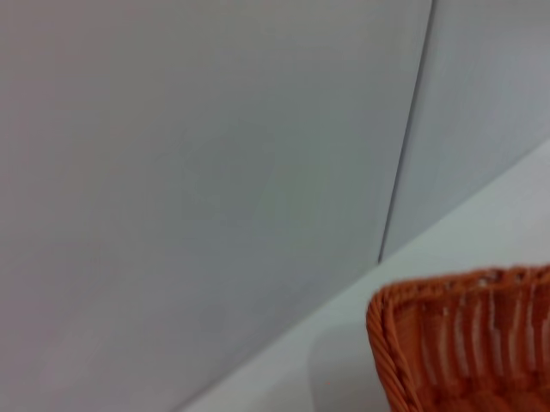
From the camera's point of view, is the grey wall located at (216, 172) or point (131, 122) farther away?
the grey wall located at (216, 172)
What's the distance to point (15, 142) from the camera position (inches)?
6.9 in
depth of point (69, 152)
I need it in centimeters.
19.0 cm
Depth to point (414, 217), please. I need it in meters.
0.474 m
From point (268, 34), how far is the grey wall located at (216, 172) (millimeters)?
67 mm
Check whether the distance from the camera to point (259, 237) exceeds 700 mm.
no
